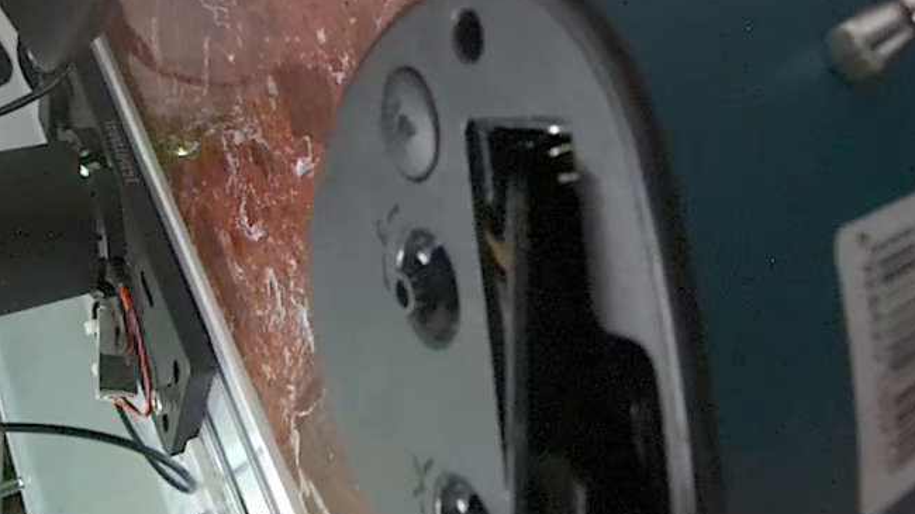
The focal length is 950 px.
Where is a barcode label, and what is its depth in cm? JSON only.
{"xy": [891, 244], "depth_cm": 9.9}
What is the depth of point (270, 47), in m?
0.273
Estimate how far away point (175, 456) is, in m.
0.387
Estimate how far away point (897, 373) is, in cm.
9.9
